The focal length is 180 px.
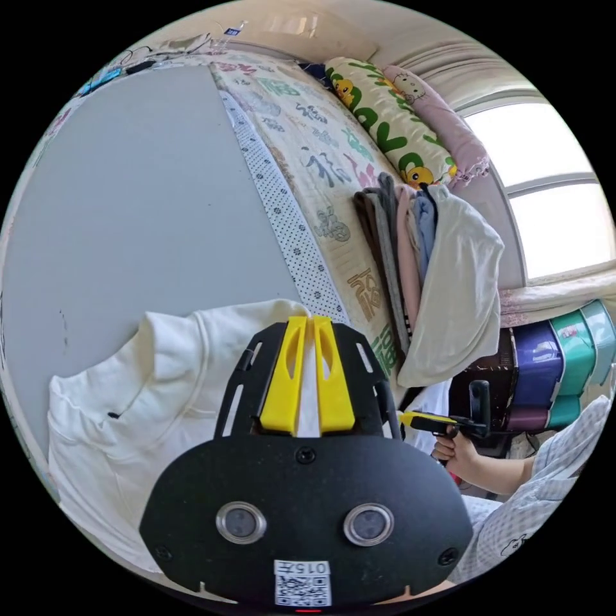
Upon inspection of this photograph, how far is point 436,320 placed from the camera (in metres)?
0.276

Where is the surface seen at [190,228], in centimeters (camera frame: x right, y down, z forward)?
(-11.8, -8.4, 14.2)

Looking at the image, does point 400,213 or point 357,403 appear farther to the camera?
point 400,213

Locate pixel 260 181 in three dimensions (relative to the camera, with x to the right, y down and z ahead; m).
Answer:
(-0.067, -0.176, 0.194)

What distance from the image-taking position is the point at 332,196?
0.887ft

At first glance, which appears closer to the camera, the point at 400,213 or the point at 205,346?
the point at 205,346

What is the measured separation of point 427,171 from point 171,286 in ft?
2.756

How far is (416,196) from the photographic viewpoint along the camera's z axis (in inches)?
9.36

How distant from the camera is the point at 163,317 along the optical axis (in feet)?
0.369

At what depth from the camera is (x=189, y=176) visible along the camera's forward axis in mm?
141

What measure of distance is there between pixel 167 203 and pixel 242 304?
13.8 centimetres

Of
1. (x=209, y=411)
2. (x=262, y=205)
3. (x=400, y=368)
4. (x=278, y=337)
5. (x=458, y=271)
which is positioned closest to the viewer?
(x=278, y=337)

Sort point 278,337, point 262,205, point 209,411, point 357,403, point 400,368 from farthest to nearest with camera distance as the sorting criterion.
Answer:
point 400,368 > point 262,205 > point 209,411 > point 278,337 > point 357,403

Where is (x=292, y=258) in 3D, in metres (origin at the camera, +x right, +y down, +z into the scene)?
(-0.021, -0.065, 0.205)

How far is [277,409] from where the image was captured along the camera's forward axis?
65 millimetres

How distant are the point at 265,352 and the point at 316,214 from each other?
0.747ft

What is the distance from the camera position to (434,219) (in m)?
0.226

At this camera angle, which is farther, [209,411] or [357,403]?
[209,411]

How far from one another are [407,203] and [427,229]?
55 mm

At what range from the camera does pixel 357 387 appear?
73 mm

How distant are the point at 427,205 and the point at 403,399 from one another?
14.43 inches

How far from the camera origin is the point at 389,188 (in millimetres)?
252

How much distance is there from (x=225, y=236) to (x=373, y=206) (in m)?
0.258
